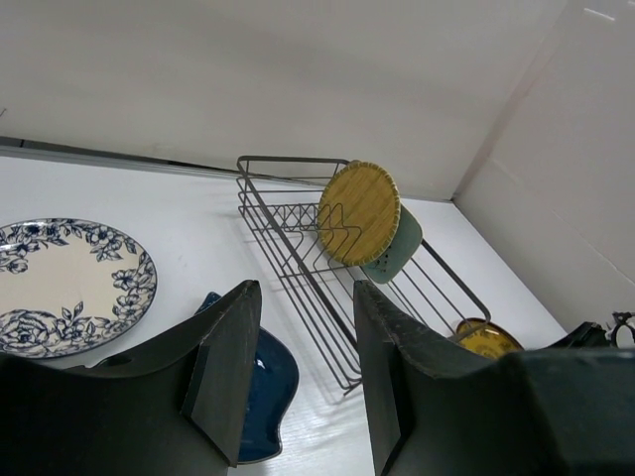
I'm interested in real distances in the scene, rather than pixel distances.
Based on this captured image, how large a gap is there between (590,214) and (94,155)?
974 millimetres

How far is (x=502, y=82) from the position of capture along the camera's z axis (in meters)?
0.903

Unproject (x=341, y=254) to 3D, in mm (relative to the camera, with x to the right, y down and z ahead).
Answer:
(36, 18, 664)

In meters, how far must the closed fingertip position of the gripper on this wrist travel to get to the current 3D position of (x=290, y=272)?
0.490

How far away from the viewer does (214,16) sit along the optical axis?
23.83 inches

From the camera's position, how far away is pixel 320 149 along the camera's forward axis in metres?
0.852

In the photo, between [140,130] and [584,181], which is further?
[584,181]

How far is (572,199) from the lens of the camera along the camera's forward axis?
2.736 ft

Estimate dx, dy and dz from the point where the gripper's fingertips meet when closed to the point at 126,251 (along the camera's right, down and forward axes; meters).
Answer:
(-0.260, -0.006, 0.378)

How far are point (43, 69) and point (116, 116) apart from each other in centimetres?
11.4

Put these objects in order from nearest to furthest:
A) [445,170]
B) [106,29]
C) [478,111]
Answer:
[106,29]
[478,111]
[445,170]

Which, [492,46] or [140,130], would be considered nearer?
[140,130]

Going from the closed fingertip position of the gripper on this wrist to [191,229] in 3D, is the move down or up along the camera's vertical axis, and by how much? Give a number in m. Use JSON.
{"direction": "up", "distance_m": 0.039}

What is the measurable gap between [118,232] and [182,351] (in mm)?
523

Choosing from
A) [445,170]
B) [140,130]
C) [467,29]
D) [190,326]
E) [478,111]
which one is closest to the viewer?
[190,326]

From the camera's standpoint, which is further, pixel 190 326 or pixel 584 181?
pixel 584 181

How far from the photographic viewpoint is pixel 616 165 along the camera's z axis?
2.489 ft

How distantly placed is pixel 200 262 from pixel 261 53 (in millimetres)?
376

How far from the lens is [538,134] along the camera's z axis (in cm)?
90.2

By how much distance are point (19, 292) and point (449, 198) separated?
101.6cm

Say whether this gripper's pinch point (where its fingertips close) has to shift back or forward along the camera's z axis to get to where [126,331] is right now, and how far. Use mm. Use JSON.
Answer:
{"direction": "forward", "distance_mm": 286}

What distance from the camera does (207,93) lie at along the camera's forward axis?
68.4cm

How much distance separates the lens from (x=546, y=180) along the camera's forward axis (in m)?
0.888

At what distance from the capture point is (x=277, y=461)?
413 millimetres

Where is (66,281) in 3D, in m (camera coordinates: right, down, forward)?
(-0.311, 0.046, 0.472)

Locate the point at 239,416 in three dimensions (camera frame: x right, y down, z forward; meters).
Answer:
(-0.024, 0.051, 0.113)

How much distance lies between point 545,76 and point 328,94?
0.523m
